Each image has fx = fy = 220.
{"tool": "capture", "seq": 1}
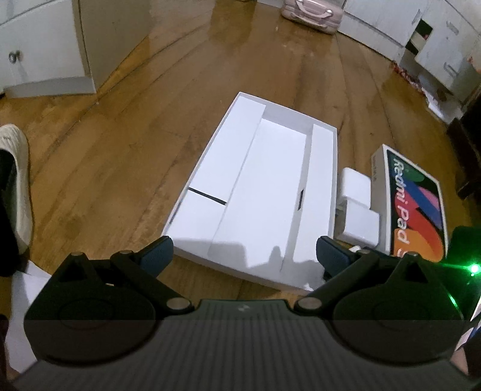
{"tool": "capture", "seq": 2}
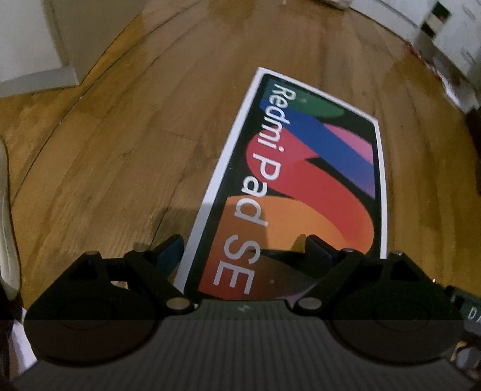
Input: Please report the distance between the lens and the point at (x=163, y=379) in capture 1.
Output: It's 0.034 m away.
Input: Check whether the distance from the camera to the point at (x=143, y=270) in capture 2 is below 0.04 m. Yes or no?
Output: no
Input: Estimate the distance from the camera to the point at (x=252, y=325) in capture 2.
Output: The point at (x=252, y=325) in capture 2 sits about 0.054 m away.
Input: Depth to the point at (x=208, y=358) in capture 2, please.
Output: Around 0.042 m.
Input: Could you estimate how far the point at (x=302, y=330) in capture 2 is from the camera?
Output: It's 0.051 m away.
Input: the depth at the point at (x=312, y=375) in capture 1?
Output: Roughly 0.036 m from the viewpoint.
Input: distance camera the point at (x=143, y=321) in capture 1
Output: 0.052 m or so.
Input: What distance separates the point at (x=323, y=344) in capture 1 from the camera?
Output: Around 0.045 m.
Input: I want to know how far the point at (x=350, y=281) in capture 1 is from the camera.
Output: Around 0.074 m.
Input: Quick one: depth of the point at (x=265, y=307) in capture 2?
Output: Roughly 0.062 m from the viewpoint.
